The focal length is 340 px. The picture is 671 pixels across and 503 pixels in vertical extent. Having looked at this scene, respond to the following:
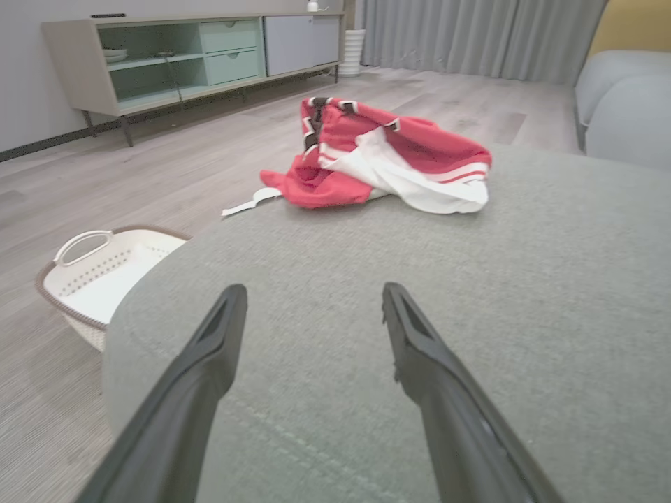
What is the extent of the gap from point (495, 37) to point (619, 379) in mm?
3784

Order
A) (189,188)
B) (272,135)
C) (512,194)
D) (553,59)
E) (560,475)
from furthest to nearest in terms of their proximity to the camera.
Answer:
(553,59), (272,135), (189,188), (512,194), (560,475)

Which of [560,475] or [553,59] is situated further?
[553,59]

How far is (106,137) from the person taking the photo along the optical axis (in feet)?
5.428

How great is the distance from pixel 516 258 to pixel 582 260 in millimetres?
43

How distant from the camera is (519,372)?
0.568 feet

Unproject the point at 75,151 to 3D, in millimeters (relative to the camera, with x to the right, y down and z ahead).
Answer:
(-1206, -469, 1506)

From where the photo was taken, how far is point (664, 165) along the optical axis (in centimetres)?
58.7

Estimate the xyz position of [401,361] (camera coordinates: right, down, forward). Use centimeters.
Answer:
(1.7, 2.9, 8.8)

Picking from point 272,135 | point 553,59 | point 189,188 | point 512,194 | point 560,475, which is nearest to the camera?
point 560,475

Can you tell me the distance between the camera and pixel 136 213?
1051 millimetres

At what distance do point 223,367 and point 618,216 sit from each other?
32.4cm

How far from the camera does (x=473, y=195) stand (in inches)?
10.90

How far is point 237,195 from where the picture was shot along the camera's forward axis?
115.8 cm

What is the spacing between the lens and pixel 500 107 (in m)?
2.242

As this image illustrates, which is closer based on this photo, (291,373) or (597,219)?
(291,373)

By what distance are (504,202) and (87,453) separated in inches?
25.41

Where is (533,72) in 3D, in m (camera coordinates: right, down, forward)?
(1.742, -1.580, 3.131)

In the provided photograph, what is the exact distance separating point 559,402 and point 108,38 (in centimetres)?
201.1

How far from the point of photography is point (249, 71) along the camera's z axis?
2.010m

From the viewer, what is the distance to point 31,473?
0.439 m

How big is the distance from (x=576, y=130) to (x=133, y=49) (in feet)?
7.422

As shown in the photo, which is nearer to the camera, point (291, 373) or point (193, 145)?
point (291, 373)
